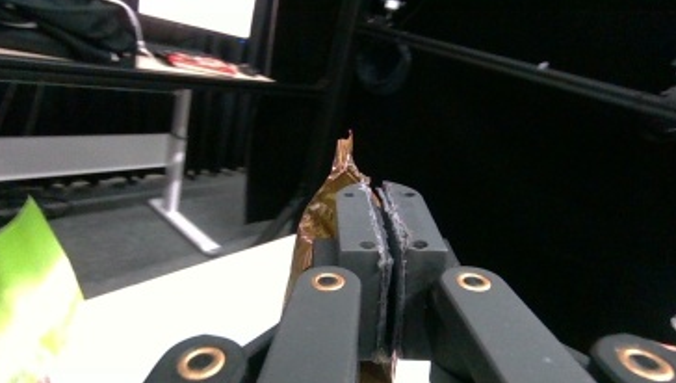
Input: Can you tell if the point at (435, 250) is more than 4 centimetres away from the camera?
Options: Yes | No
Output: Yes
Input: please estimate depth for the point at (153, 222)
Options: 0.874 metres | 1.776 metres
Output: 1.776 metres
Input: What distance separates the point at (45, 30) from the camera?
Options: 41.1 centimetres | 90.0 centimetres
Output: 90.0 centimetres
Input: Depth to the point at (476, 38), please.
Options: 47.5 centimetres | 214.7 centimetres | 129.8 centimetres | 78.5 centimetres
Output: 129.8 centimetres
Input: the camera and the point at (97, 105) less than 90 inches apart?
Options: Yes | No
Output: Yes
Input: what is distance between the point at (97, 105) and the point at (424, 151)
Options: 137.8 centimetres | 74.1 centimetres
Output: 137.8 centimetres
